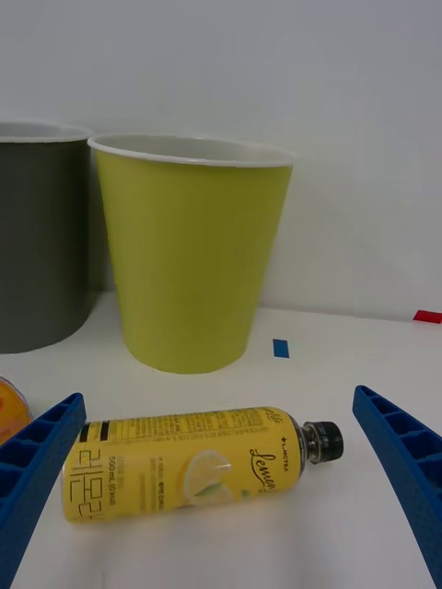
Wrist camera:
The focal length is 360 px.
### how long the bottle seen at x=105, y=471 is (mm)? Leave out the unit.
207

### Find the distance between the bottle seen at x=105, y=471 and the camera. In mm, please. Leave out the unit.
228

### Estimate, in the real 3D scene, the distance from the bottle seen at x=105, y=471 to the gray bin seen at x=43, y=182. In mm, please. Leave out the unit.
258

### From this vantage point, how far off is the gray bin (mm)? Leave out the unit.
334

